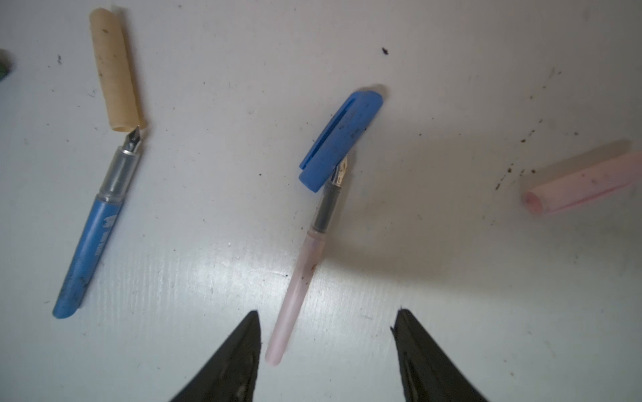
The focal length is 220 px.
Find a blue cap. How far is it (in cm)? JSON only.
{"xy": [353, 118], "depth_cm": 11.5}
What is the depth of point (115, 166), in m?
0.12
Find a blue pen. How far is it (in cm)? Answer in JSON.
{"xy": [108, 203], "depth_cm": 12.7}
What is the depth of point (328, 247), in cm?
13.3
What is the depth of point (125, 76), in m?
0.12
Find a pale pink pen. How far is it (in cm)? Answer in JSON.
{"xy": [311, 252], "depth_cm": 13.3}
